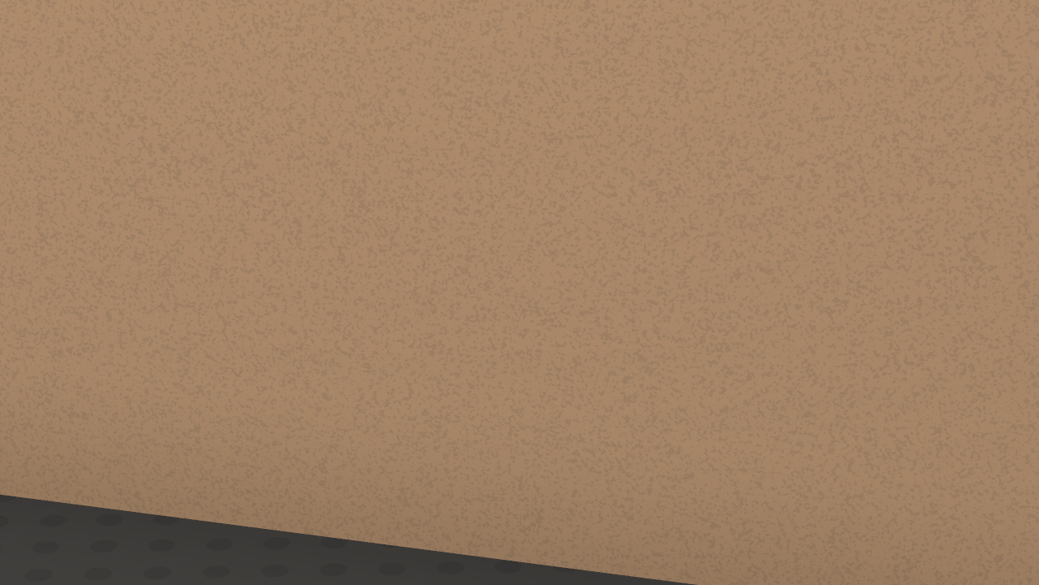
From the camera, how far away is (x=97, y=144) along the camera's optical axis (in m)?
0.575

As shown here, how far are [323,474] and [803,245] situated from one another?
0.467ft

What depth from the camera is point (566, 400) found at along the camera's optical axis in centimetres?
57.0

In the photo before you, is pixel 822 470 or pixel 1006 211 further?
pixel 822 470

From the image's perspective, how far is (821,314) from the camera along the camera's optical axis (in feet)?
1.791

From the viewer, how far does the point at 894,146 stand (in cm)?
52.7

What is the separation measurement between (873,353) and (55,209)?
210mm

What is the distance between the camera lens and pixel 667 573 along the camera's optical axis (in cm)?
58.1

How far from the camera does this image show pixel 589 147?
545 mm

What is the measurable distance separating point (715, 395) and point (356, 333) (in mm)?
92

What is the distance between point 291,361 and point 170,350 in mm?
33

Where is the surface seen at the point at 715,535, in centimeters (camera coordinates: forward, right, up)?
(57.4, 4.9, -6.1)

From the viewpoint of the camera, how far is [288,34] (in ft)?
1.812

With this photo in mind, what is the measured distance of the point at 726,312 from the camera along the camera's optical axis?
0.551 metres

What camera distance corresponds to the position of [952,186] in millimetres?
527

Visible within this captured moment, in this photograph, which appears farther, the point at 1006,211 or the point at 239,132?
the point at 239,132

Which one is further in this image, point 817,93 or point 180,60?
point 180,60

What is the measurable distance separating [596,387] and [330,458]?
75 millimetres

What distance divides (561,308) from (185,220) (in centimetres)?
9.9

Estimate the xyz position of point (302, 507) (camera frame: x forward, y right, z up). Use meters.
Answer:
(0.599, -0.057, -0.056)

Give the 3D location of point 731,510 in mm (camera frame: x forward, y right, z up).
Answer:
(570, 53, -54)
